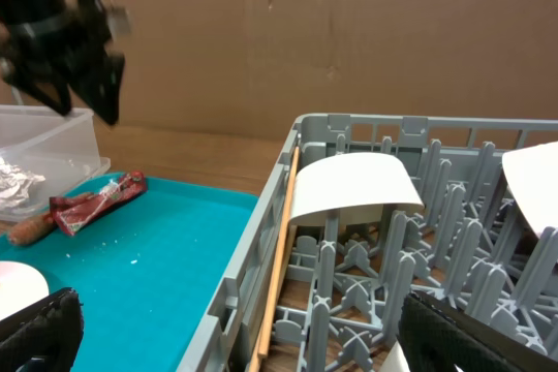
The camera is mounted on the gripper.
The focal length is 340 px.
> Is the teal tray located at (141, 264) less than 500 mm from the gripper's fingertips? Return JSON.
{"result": true}
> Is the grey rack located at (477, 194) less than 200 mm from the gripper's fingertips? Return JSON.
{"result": false}
